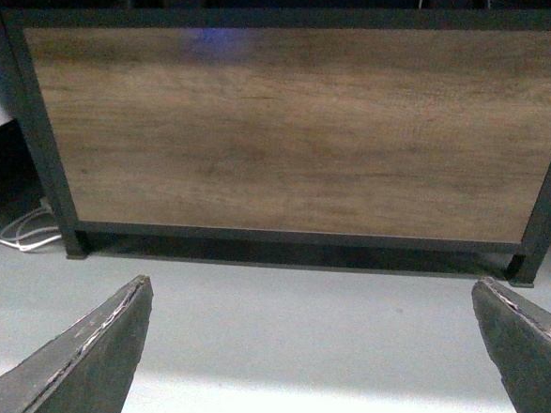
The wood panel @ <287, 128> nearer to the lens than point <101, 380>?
no
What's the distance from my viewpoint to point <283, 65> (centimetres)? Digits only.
61.8
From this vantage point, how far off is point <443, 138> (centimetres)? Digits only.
65.5
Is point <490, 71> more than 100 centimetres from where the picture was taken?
no
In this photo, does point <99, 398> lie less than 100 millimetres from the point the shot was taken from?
yes
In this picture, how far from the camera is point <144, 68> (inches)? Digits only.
25.3
